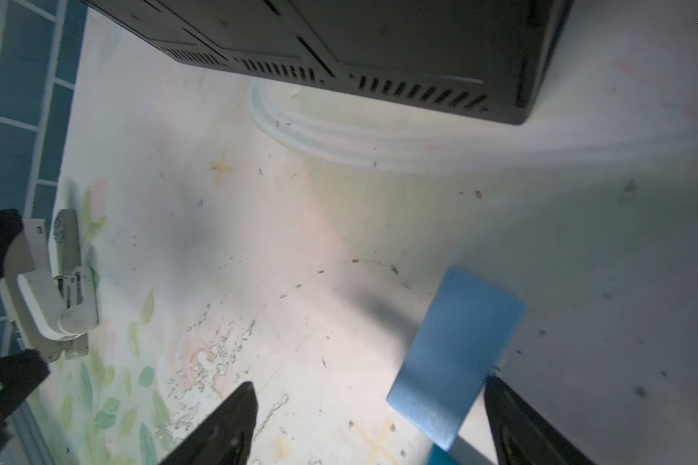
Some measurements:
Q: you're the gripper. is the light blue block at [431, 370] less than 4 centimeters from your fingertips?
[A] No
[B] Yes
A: [B]
